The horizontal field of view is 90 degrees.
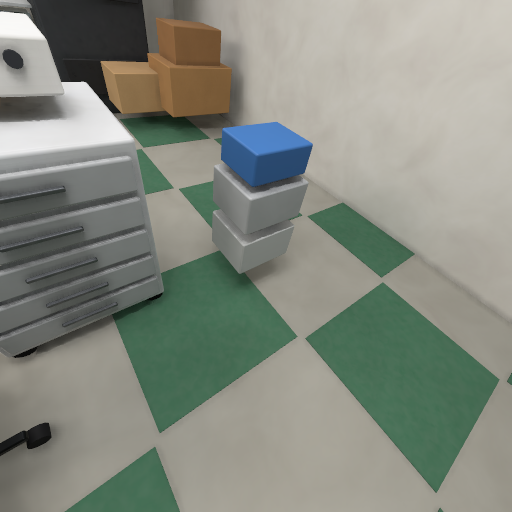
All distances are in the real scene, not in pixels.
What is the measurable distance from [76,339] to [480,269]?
8.062 feet

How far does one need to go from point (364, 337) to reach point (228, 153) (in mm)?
1220

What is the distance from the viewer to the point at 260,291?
1.574m

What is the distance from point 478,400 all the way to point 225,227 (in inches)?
61.45

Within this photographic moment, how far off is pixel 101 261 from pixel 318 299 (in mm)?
1192

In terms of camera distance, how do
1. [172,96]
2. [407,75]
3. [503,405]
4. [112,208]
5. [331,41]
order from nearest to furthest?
[112,208] < [503,405] < [407,75] < [331,41] < [172,96]

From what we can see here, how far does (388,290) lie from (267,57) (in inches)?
97.97

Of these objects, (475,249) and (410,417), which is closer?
(410,417)

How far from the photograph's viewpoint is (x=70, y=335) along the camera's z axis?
1232 mm

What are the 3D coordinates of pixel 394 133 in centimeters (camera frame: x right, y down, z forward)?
(101.1, -89.4, 185.4)

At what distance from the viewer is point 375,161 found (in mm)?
2037

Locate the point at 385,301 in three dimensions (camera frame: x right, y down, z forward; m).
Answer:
(0.844, 0.297, 1.656)

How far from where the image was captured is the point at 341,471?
1022mm

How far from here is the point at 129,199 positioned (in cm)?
91.3

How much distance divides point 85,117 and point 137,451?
4.020ft

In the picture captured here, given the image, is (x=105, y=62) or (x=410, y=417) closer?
(x=410, y=417)

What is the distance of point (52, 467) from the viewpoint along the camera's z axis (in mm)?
911

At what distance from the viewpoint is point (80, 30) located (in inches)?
96.93

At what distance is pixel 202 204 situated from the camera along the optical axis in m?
2.084

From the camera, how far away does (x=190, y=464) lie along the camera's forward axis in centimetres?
97.1

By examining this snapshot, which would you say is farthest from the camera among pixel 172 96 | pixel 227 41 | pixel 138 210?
pixel 227 41

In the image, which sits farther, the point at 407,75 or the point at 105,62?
the point at 105,62

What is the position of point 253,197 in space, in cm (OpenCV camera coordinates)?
(-1.0, -23.6, 102.5)
